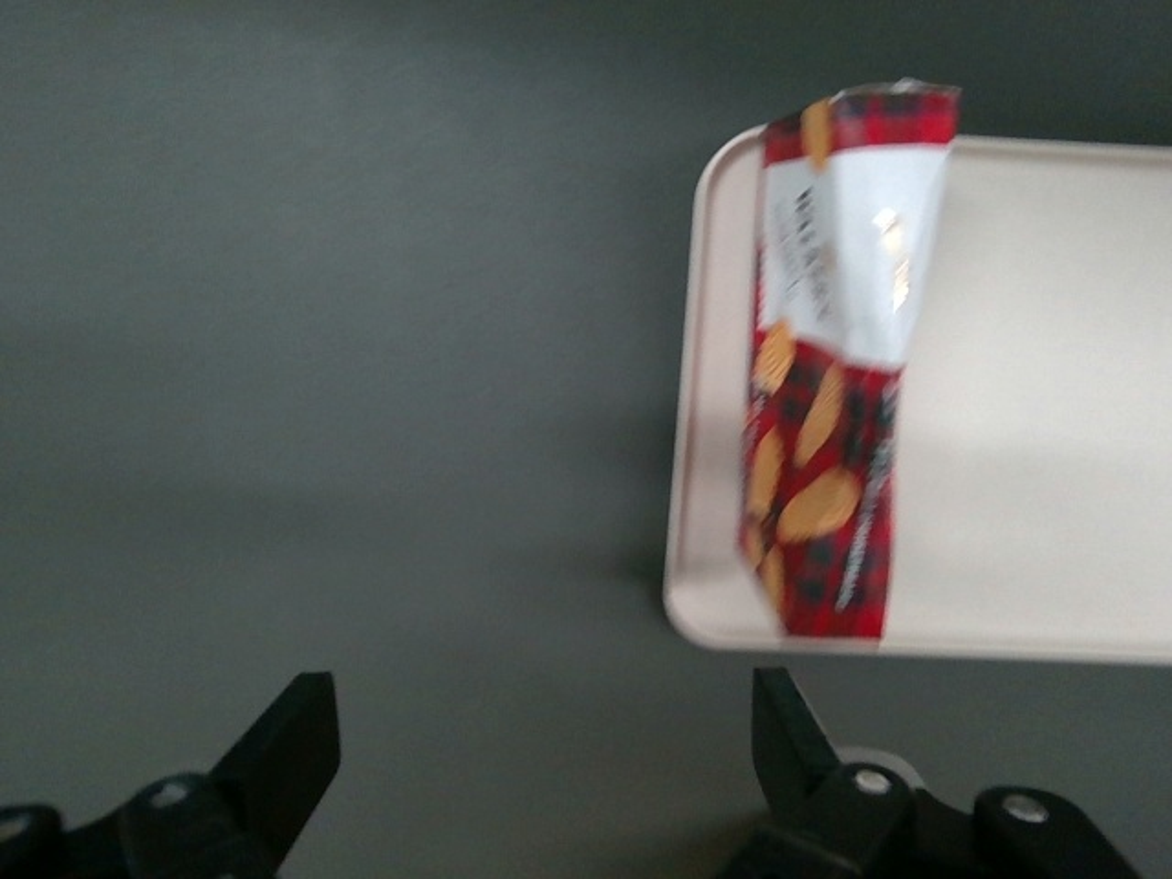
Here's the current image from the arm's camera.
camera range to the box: 25.2 centimetres
